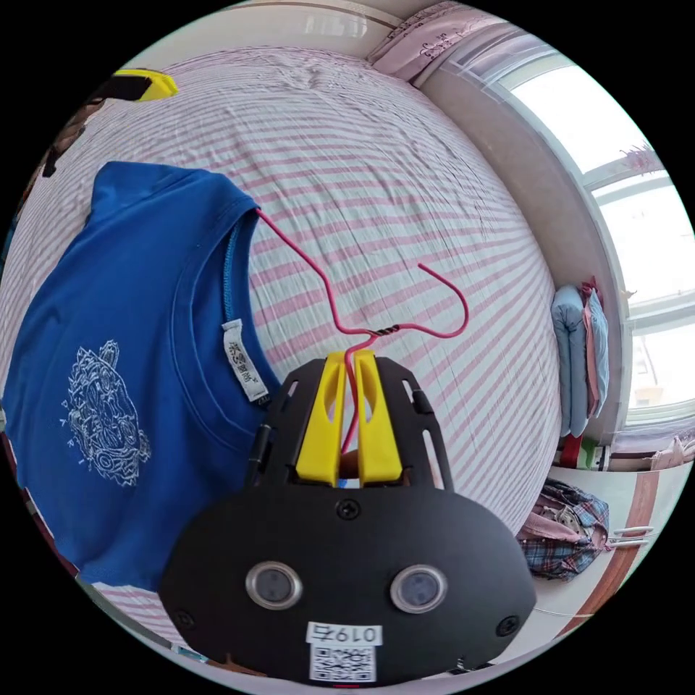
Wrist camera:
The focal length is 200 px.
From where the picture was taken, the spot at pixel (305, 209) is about 19 cm away.
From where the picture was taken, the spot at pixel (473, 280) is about 29 cm away.
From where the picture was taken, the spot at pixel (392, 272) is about 22 cm away.
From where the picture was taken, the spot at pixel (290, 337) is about 17 cm away.
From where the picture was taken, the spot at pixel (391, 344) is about 21 cm away.
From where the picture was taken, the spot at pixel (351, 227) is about 21 cm away.
